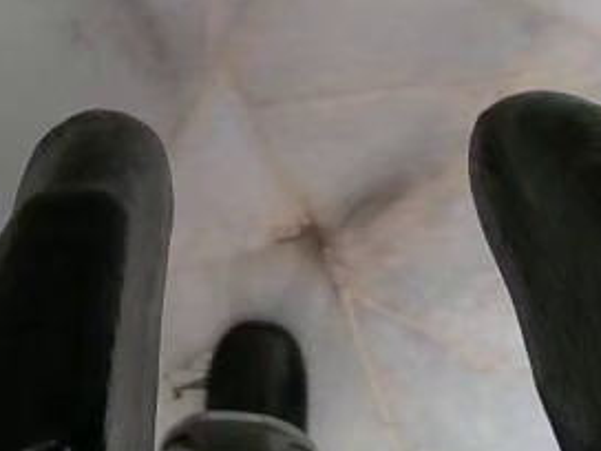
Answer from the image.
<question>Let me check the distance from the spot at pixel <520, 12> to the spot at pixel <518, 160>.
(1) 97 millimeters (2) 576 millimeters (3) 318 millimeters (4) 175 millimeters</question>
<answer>(2)</answer>
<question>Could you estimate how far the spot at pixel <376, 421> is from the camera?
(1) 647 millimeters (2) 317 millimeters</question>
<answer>(1)</answer>
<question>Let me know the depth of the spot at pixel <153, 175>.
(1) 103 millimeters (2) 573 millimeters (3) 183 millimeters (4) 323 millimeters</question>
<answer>(1)</answer>
